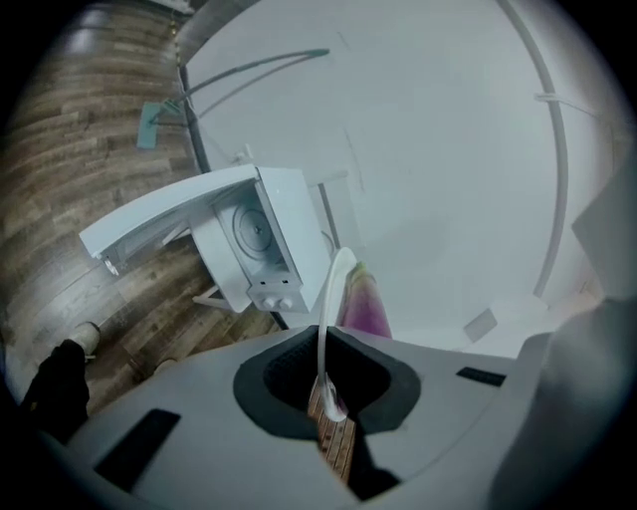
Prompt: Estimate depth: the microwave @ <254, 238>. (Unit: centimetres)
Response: From the lens, the microwave @ <254, 238> is about 56.1 centimetres away.

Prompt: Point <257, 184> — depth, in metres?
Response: The camera is separated from point <257, 184> by 0.349 metres.

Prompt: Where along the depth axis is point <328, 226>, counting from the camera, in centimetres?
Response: The camera is separated from point <328, 226> by 67.3 centimetres.

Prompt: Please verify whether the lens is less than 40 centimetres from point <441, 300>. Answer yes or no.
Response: no

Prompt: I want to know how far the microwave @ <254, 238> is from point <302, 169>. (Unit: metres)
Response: The microwave @ <254, 238> and point <302, 169> are 0.364 metres apart.

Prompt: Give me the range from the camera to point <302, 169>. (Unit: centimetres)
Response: The z-distance from the camera to point <302, 169> is 61.3 centimetres.

